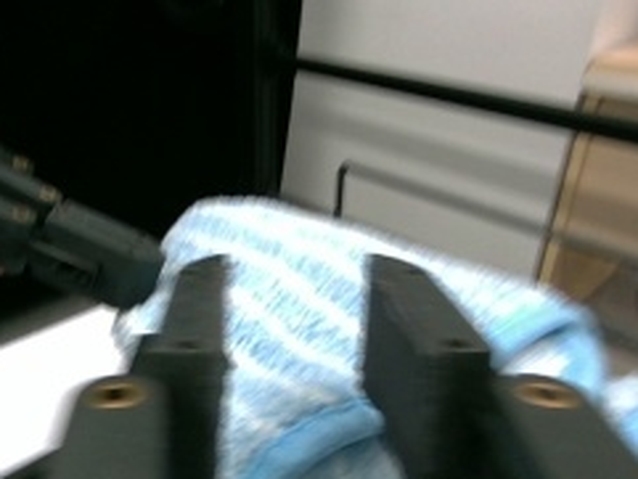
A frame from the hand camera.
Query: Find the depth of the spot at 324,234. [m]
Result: roughly 0.19 metres
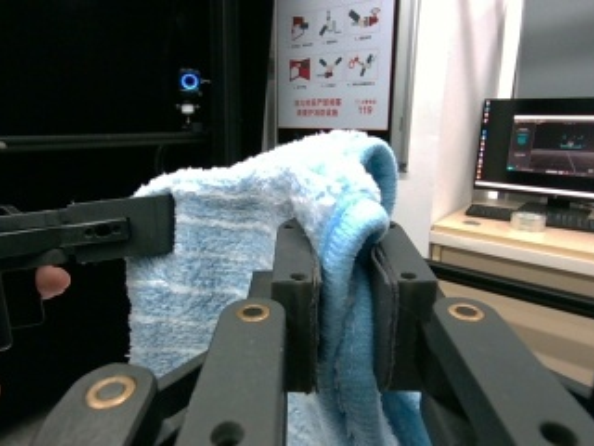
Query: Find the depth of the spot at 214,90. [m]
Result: roughly 1.42 metres
